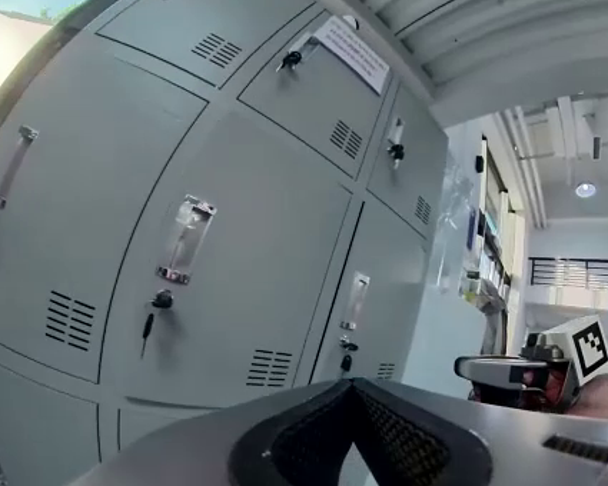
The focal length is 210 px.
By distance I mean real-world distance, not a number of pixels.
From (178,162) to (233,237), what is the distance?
131 mm

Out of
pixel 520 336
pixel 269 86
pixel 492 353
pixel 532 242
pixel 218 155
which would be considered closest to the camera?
pixel 218 155

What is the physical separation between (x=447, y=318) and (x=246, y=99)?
0.698m

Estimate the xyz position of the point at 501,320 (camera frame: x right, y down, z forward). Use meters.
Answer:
(2.021, 0.750, 1.563)

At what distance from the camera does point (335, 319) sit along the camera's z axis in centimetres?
37.5

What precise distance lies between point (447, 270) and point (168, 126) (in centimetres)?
96.0

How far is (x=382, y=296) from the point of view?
44.0cm

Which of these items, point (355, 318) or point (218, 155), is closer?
point (218, 155)

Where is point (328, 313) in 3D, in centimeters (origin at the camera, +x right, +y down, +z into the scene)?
(4.2, 12.7, 37.3)

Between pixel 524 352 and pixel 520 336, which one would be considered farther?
pixel 520 336

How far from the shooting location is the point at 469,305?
0.581 metres

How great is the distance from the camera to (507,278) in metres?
3.459

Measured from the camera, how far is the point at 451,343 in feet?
1.721

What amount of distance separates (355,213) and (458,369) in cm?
32.5

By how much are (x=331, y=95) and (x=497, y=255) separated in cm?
413.1

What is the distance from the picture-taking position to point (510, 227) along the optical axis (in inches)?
149.46

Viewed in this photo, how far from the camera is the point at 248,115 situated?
13.26 inches

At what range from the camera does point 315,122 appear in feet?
1.299

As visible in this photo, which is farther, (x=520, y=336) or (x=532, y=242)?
(x=532, y=242)

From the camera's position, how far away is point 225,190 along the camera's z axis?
31.3cm

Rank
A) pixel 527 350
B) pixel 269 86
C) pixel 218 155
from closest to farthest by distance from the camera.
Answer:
pixel 527 350 < pixel 218 155 < pixel 269 86

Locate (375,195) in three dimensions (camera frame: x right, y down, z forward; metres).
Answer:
(0.153, -0.109, 0.458)

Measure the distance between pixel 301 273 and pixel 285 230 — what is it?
0.074 meters
